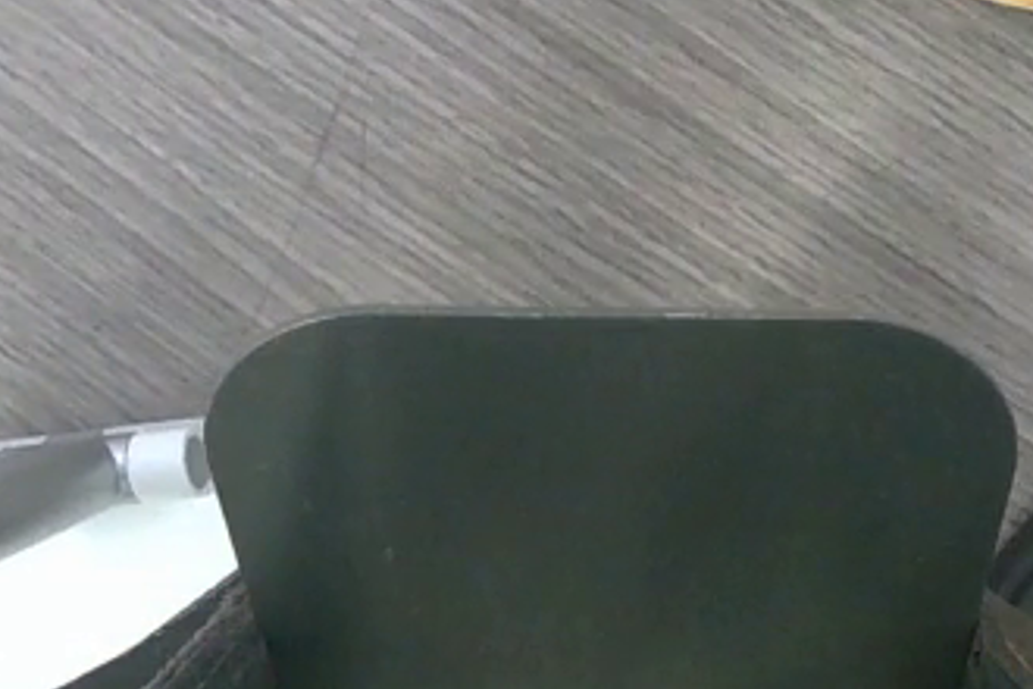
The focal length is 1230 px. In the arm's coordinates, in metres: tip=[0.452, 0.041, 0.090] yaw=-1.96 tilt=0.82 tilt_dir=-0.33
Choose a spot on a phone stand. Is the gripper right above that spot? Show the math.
Phone stand: pixel (611, 590)
Where the gripper would land: (617, 589)
Error right in the picture ≈ 0.002 m
Error up in the picture ≈ 0.006 m
Picture right, in the arm's axes = (cos(yaw), sin(yaw)) = (cos(-1.96), sin(-1.96)) = (-0.379, -0.925)
Picture up, in the arm's axes = (-sin(yaw), cos(yaw)) = (0.925, -0.379)
Move = error right * picture right + error up * picture up = 0.002 * (-0.379, -0.925) + 0.006 * (0.925, -0.379) = (0.005, -0.004) m
Target = tip + move = (0.452, 0.041) + (0.005, -0.004) = (0.457, 0.037) m
Length of the move = sqrt(0.005^2 + (-0.004)^2) = 0.006 m
Lined up (within 0.02 m)? 0.006 < 0.02, so yes
